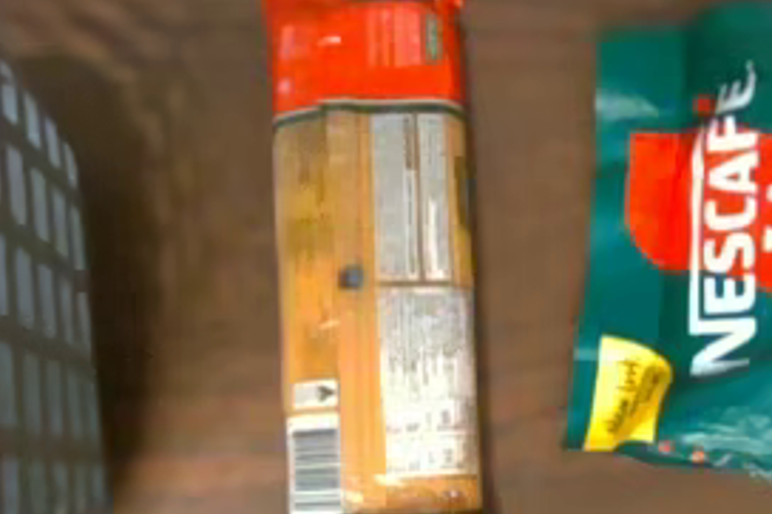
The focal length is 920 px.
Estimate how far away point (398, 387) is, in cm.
38.8
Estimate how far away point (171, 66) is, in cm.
44.1
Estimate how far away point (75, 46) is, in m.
0.44
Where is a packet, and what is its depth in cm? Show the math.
Position in the image: (373, 205)
Opposite edges: (281, 329), (471, 320)
Apparent size = √((471 − 281)² + (329 − 320)²) = 190 px
Real size ≈ 8.3 cm
Depth = focal length × real size ÷ apparent size = 920 × 8.3 ÷ 190 = 40.2 cm
